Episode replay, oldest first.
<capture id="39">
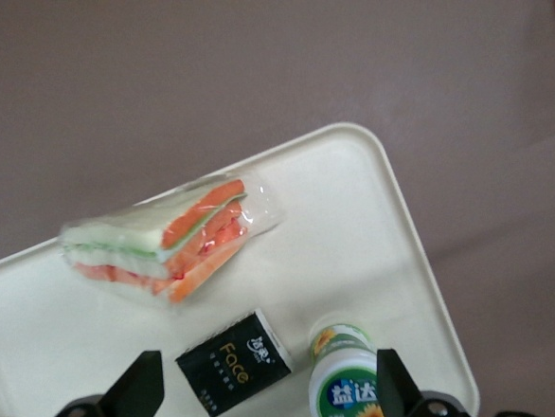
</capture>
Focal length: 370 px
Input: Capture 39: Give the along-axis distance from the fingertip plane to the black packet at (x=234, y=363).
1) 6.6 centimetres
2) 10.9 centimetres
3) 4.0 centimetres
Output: 2)
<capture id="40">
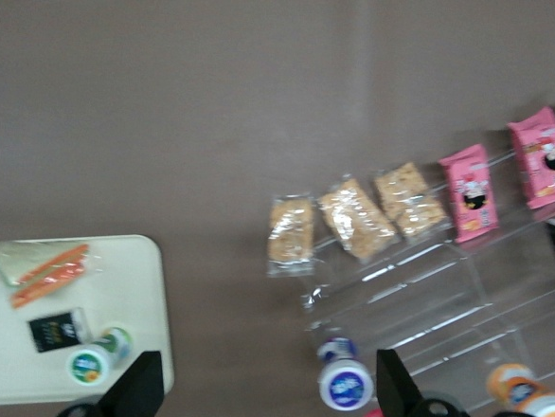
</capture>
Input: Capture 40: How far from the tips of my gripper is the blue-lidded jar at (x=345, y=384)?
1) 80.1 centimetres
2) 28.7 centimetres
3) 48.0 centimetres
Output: 2)
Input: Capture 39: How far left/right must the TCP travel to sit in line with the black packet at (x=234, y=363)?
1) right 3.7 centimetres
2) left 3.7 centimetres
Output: 2)
